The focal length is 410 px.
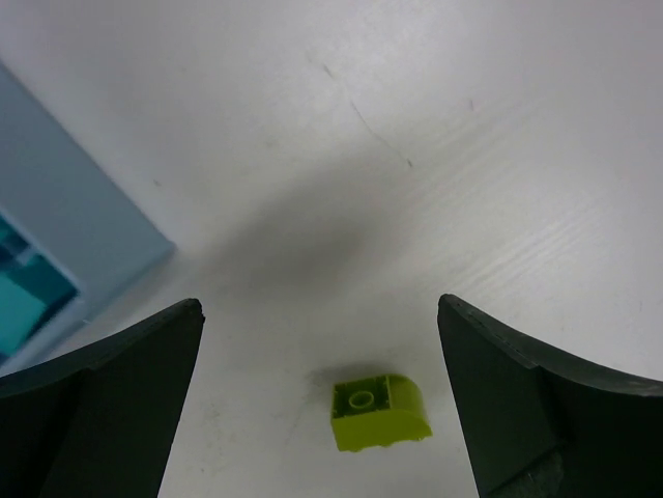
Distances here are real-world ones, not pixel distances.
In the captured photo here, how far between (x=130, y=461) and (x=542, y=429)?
9.1 cm

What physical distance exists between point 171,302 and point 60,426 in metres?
0.153

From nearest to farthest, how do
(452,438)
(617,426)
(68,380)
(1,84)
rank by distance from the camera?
(617,426) → (68,380) → (1,84) → (452,438)

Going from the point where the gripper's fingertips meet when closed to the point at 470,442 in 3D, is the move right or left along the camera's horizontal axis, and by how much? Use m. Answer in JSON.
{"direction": "right", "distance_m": 0.044}

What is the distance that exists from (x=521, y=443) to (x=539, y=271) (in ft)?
0.478

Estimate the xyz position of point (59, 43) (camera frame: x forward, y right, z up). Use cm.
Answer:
(18.6, -12.6, 9.6)

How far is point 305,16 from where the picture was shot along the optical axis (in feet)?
0.592

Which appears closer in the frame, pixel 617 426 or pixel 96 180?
pixel 617 426

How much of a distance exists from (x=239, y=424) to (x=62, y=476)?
0.587ft

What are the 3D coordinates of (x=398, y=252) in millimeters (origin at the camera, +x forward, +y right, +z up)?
(209, 33, 0)

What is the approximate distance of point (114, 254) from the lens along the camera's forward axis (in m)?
0.170

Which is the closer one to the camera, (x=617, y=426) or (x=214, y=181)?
(x=617, y=426)

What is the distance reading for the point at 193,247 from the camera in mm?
212

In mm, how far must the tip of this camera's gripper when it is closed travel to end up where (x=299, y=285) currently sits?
67

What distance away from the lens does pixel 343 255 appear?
0.690 ft

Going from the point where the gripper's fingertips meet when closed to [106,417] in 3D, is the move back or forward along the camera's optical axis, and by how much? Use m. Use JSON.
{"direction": "back", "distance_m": 0.063}

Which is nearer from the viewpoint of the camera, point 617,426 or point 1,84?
point 617,426

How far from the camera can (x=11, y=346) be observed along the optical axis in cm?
16.0

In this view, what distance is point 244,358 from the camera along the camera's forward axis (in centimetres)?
22.9

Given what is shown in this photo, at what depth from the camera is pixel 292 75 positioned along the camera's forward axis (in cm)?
18.7

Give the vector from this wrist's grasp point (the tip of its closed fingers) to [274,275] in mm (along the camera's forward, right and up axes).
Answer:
(65, -26, 7)

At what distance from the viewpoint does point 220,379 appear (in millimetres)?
233

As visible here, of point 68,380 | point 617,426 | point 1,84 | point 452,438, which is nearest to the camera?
point 617,426

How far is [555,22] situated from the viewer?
0.178 metres

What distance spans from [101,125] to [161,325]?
132 millimetres

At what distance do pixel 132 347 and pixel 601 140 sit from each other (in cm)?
21.2

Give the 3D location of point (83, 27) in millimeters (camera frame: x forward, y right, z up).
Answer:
(184, -114, 102)
